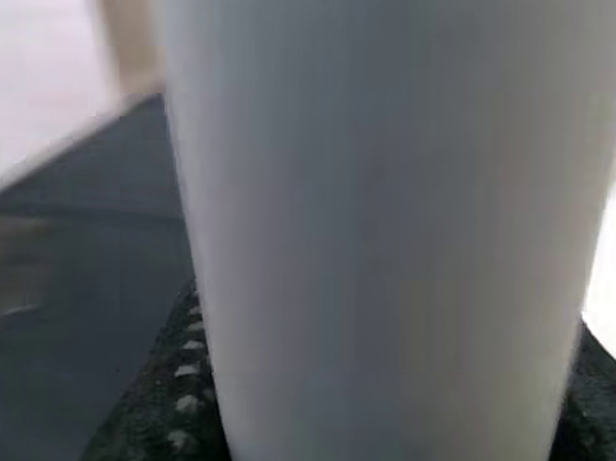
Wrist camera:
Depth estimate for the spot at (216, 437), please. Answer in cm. Roughly 6.1 cm.
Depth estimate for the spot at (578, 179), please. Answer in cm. Roughly 5.5 cm.
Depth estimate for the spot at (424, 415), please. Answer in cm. Roughly 5.3 cm.
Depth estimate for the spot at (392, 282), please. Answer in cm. Roughly 5.5 cm.
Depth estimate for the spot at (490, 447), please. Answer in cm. Roughly 5.5 cm.
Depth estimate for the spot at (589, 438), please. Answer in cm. Roughly 5.8 cm.
